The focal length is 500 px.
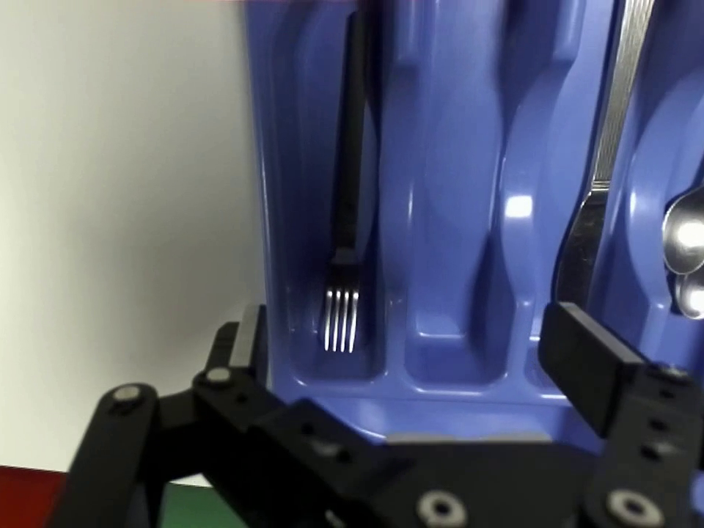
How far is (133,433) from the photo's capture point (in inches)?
3.65

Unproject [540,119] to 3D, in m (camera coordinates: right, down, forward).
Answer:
(0.097, -0.075, 0.272)

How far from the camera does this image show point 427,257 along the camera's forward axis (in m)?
0.32

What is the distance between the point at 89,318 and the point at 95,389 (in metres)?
0.06

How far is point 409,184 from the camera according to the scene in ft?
0.96

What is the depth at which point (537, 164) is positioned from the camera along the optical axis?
0.952 feet

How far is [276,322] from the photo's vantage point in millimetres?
300

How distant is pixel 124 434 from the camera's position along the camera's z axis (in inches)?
3.62

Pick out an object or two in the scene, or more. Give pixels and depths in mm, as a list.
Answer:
- knife [605,158]: 291 mm
- fork [347,176]: 293 mm
- cutlery tray [474,412]: 325 mm

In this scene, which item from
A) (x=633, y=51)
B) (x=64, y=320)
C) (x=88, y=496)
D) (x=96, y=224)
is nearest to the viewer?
(x=88, y=496)

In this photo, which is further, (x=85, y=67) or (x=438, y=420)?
(x=438, y=420)

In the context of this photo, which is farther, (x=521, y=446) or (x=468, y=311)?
(x=468, y=311)

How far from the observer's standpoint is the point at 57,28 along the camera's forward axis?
0.27m

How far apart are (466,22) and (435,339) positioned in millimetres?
190

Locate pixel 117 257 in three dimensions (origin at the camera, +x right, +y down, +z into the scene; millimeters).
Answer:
(-157, -4, 323)

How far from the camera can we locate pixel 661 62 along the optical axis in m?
0.26

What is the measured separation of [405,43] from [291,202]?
4.18 inches

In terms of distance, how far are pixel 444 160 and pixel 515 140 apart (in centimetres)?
3.8
